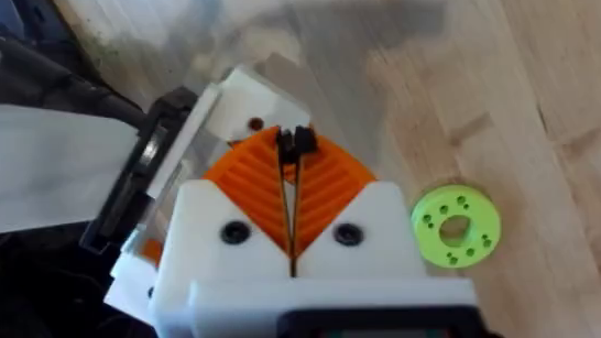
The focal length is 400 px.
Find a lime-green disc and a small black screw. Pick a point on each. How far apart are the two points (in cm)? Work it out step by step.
Lime-green disc: at (456, 202), depth ≈ 41.0 cm
Small black screw: at (348, 232), depth ≈ 13.1 cm
Offset in the image plane ≈ 15.9 cm
Depth offset = 41.0 − 13.1 = 27.9 cm
Distance = √(offset in the image plane² + depth offset²) = √(15.9² + 27.9²) = 32.1 cm
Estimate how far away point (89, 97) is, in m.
0.24
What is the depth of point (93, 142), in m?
0.21
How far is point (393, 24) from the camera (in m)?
0.39
